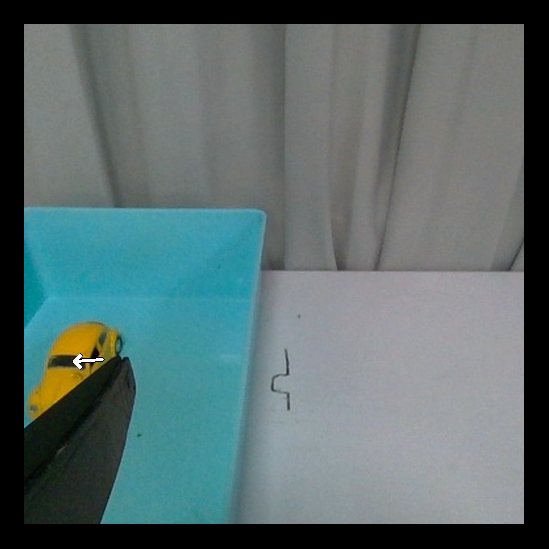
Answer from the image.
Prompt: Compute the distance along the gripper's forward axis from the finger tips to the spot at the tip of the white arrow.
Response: Approximately 24 centimeters

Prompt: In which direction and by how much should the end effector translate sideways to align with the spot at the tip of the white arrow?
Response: 18 centimeters to the left

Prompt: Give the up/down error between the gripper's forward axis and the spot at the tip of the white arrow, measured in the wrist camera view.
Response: 21 centimeters down

